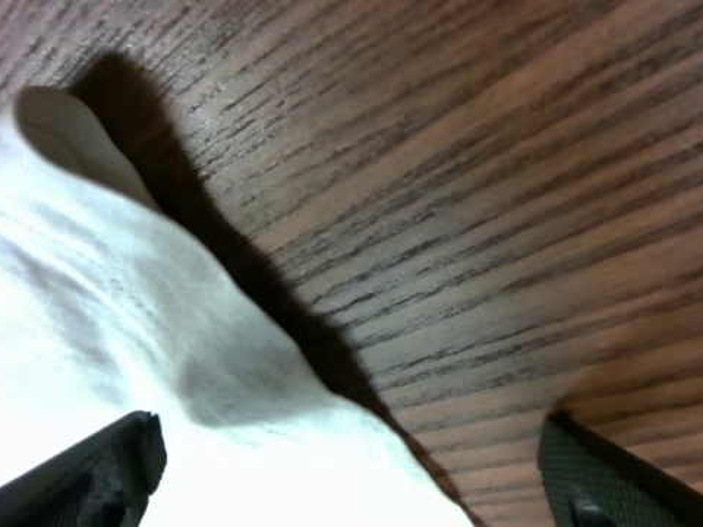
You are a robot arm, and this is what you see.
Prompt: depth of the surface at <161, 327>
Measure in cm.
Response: 9.3 cm

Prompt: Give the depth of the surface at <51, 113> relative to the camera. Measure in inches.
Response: 3.0 in

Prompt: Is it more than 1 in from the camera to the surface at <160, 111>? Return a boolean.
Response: true

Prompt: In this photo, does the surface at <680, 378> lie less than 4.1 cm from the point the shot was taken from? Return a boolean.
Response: false

